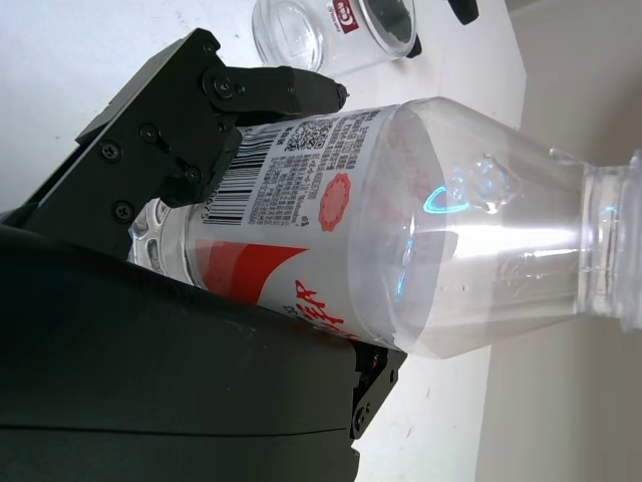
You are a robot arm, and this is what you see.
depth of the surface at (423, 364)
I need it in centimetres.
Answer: 43.9 centimetres
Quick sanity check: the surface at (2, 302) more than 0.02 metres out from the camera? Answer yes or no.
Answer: yes
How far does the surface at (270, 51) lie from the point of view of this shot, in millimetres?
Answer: 254 millimetres
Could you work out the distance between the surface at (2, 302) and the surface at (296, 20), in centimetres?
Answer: 25.1 centimetres
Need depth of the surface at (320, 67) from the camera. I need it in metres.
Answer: 0.265 metres
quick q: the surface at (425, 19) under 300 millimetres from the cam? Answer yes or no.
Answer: no
